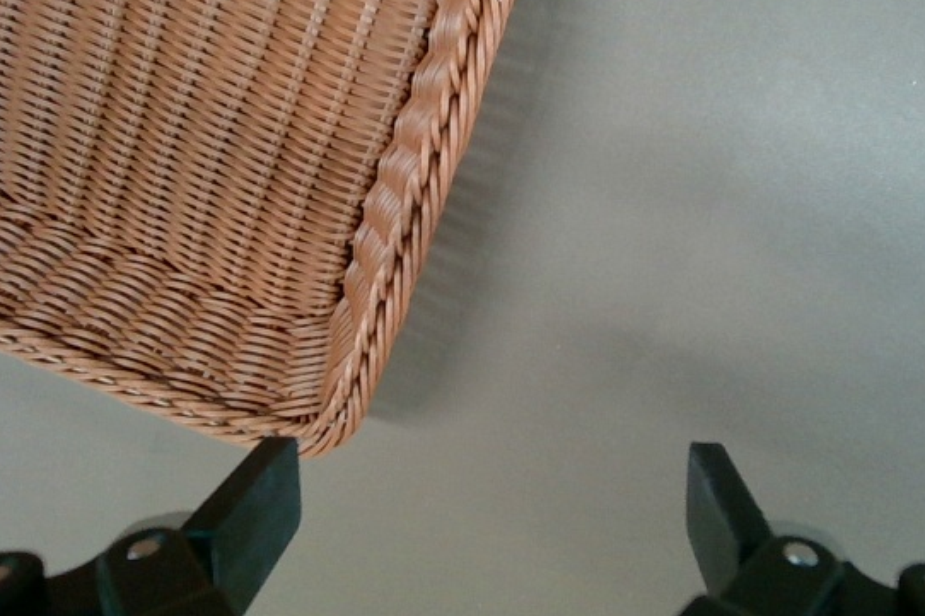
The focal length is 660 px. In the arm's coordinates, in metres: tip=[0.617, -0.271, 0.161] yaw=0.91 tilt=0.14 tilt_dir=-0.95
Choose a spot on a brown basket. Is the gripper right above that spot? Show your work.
Brown basket: pixel (248, 5)
Going straight down, the gripper lands at: (528, 282)
Gap right in the image: about -0.120 m
Gap up in the image: about 0.131 m
Image right, in the arm's axes = (cos(yaw), sin(yaw)) = (cos(0.91), sin(0.91)) = (0.614, 0.790)
Image up, in the arm's axes = (-sin(yaw), cos(yaw)) = (-0.790, 0.614)
Move = gap right * image right + gap up * image up = -0.120 * (0.614, 0.790) + 0.131 * (-0.790, 0.614) = (-0.177, -0.014) m
Target = tip + move = (0.617, -0.271) + (-0.177, -0.014) = (0.440, -0.285) m
Distance to move = sqrt((-0.177)^2 + (-0.014)^2) = 0.178 m
Lined up (within 0.02 m)? 0.178 >= 0.02, so no
